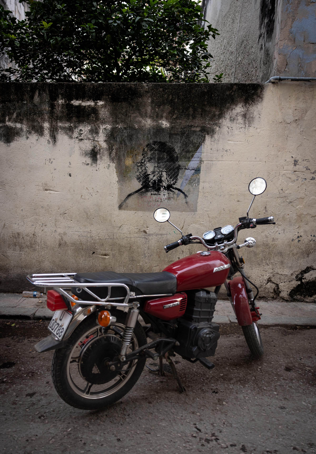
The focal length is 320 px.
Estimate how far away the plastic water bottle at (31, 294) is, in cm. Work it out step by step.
Opposite edges: (22, 294), (43, 294)
Physical size ≈ 29.0 cm
Apparent size = 43 - 22 = 21 px
Depth = focal length × physical size / apparent size = 320 × 29.0 / 21 = 441.9 cm
